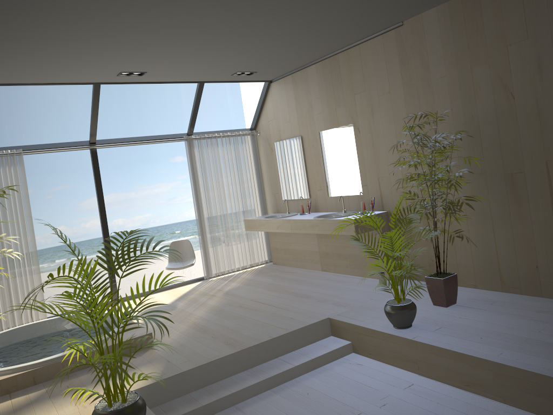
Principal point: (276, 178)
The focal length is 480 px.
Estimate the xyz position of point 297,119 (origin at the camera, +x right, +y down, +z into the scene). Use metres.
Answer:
(0.29, -0.82, 6.66)

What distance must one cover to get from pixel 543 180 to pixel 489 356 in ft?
5.43

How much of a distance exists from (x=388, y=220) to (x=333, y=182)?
101 centimetres

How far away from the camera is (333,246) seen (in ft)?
20.2

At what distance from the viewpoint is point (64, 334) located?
504 centimetres

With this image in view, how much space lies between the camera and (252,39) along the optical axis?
483 centimetres

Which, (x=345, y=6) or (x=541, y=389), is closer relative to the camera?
(x=541, y=389)

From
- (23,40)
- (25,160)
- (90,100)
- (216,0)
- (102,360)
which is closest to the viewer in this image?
(102,360)

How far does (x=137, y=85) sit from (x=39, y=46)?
1302cm

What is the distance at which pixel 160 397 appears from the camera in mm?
3492

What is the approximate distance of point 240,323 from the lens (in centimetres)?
460

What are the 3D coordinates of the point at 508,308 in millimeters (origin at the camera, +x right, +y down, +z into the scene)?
(1925, 1074, 3968)

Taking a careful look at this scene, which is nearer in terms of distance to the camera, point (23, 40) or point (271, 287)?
point (23, 40)

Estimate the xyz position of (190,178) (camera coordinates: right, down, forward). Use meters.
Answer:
(-1.23, -0.01, 6.87)

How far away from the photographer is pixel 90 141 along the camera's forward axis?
6208mm

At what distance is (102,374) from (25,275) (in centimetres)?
386

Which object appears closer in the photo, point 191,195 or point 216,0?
point 216,0

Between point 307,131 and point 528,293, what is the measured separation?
3.37 metres

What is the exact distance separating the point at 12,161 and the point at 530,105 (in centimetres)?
551

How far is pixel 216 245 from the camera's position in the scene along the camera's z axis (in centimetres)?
697

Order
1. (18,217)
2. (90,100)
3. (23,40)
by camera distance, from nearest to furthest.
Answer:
(23,40)
(18,217)
(90,100)

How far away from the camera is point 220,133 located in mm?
7276

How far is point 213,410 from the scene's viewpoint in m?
3.42
